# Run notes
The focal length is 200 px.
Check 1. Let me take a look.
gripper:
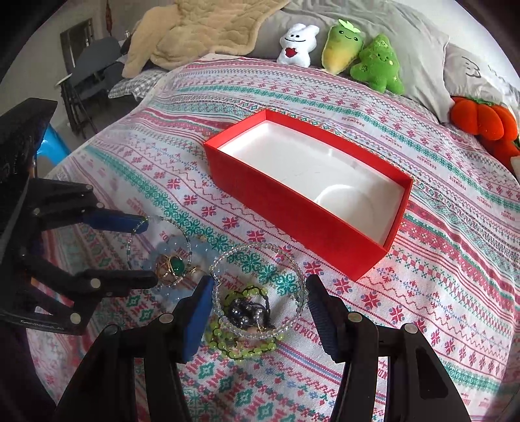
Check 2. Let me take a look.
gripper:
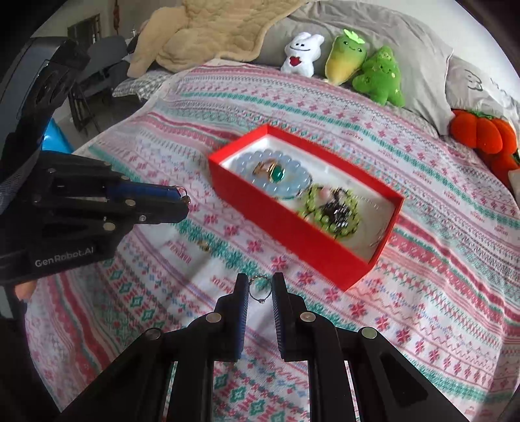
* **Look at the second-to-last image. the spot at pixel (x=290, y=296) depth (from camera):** 14.6 centimeters
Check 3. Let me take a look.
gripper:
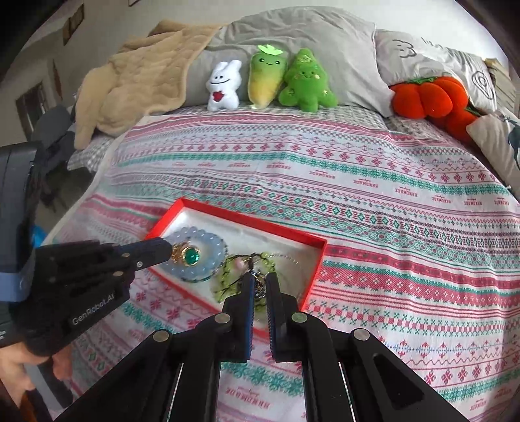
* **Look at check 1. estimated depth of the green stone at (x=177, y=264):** 15.6 centimeters
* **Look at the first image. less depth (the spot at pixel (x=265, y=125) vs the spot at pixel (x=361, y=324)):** the spot at pixel (x=361, y=324)
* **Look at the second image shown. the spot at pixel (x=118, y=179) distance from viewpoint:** 11.5 centimeters
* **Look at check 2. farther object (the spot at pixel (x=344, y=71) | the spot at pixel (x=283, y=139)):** the spot at pixel (x=344, y=71)
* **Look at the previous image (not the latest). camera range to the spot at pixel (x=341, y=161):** 18.5 centimeters
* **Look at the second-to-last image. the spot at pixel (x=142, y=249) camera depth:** 18.3 centimeters
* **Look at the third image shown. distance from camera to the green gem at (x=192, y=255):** 18.5 centimeters
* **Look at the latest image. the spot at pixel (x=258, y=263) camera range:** 17.6 centimeters
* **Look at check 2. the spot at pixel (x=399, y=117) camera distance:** 30.3 centimeters
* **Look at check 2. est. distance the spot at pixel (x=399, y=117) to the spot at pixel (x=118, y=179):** 48.3 centimeters
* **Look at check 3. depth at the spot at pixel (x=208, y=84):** 50.9 centimeters
